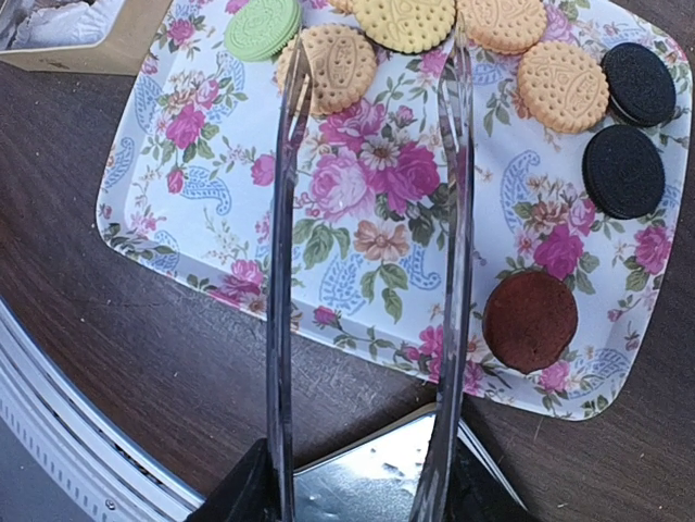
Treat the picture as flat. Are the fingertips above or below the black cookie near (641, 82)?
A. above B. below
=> B
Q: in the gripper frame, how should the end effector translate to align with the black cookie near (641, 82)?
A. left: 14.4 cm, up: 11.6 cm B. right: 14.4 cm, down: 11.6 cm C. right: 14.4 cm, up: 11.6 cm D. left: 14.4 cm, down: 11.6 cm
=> C
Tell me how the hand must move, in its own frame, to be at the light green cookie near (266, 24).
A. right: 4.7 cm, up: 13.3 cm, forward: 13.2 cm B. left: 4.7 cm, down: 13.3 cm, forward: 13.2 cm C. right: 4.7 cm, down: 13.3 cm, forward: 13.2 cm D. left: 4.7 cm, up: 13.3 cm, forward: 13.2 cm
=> D
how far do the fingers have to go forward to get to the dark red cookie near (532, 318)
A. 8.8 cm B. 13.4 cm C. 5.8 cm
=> C
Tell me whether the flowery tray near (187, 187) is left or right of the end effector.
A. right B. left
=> B
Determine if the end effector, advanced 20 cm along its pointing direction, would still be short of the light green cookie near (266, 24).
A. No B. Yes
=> A
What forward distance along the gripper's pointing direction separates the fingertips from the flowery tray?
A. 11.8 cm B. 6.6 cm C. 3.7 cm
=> A
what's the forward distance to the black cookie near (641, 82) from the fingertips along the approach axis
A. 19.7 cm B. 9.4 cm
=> B
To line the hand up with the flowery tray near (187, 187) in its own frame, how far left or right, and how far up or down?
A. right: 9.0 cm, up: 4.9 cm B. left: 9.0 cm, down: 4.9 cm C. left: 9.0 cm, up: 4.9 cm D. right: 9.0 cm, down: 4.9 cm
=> C
